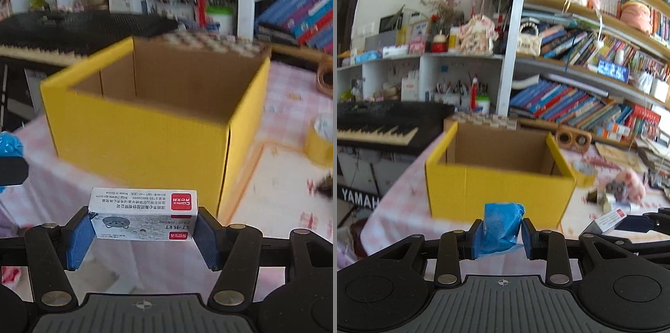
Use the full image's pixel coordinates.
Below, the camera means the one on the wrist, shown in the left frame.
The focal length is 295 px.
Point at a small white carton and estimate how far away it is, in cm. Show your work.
Position in the image: (143, 215)
Opposite edges: (91, 213), (197, 216)
Span in the image = √((197 − 91)² + (216 − 213)²) = 106 px
True span ≈ 4.6 cm
Depth = focal length × true span / span in the image = 295 × 4.6 / 106 = 12.8 cm
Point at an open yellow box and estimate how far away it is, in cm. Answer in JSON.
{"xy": [153, 122], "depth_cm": 27.8}
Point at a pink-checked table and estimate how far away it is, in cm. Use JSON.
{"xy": [285, 108], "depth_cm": 50.0}
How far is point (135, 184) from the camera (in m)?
0.346
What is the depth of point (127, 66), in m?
0.495
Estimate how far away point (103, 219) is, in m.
0.128
